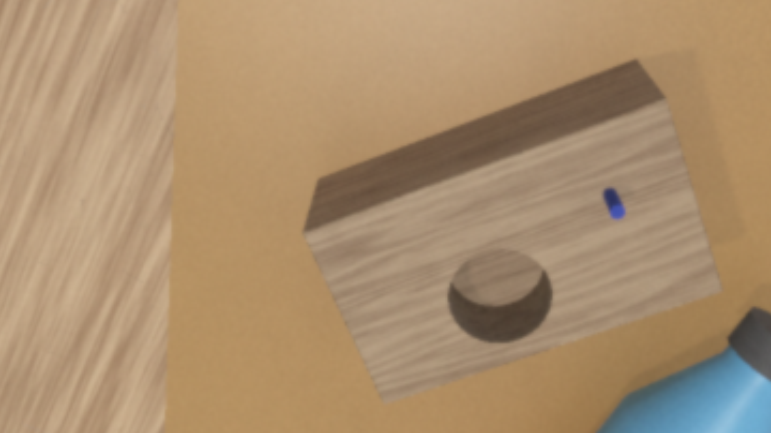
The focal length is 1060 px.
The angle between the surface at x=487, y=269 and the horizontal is 0°.
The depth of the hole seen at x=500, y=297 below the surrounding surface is 1 inch.
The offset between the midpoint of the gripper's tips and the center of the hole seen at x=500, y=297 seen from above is 3 inches.
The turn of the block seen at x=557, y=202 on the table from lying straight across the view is 22°.
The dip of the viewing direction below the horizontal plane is 69°.
